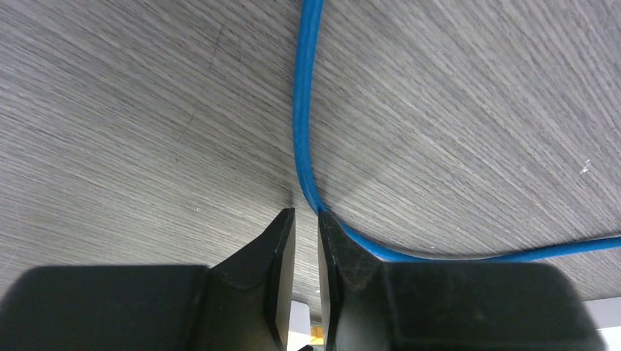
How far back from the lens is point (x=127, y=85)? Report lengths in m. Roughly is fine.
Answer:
approximately 0.11 m
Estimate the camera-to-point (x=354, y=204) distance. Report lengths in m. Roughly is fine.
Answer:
approximately 0.16 m
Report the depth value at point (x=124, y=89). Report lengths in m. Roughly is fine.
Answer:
approximately 0.11 m
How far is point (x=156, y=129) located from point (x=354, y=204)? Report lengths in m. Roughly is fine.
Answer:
approximately 0.09 m
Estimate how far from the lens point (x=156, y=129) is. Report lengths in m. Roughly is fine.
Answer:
approximately 0.12 m
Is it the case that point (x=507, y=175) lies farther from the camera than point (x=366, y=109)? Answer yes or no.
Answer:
yes
